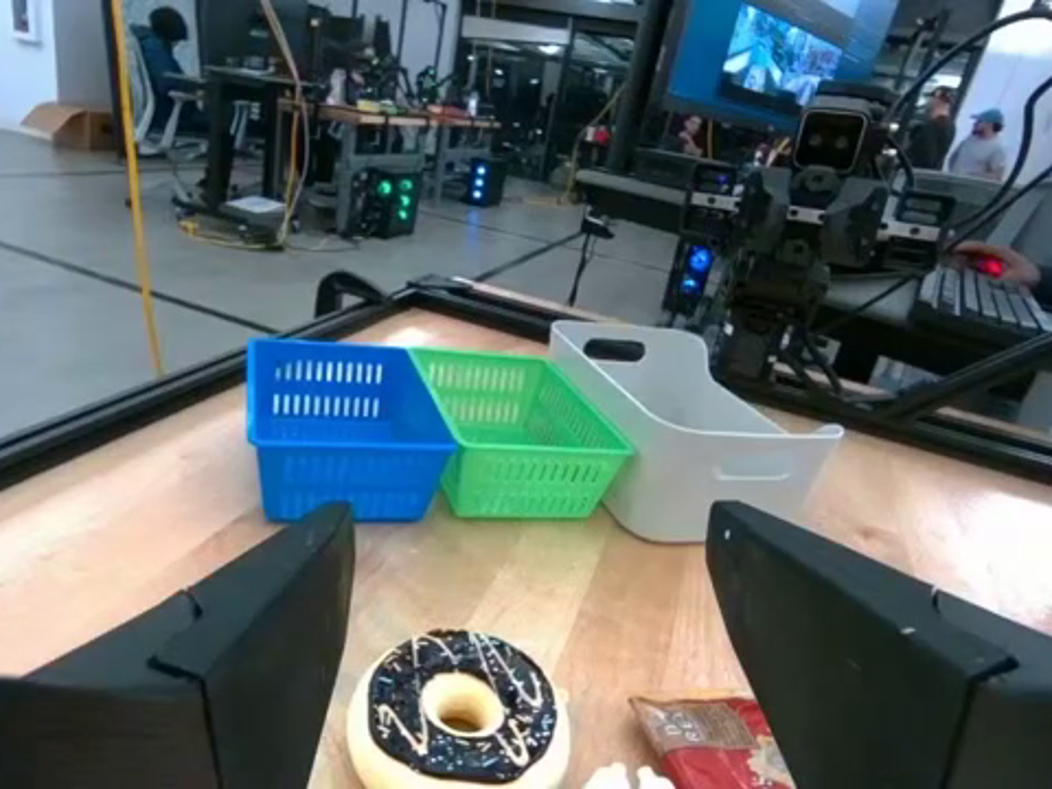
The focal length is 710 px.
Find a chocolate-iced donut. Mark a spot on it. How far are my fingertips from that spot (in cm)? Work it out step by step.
Where the fingertips would meet: at (529, 525), depth ≈ 11.0 cm
Chocolate-iced donut: at (454, 719), depth ≈ 26.0 cm
Ahead = object depth - fingertip depth = 26.0 - 11.0 = 15.0 cm
Right of the fingertips ≈ -1.3 cm
Down from the fingertips ≈ 9.8 cm
Distance = √(ahead² + right² + down²) = √(15.0² + (-1.3)² + 9.8²) = 18.0 cm
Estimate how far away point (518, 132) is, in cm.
521.9
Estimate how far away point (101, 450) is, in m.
0.428
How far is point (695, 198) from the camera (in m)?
0.563
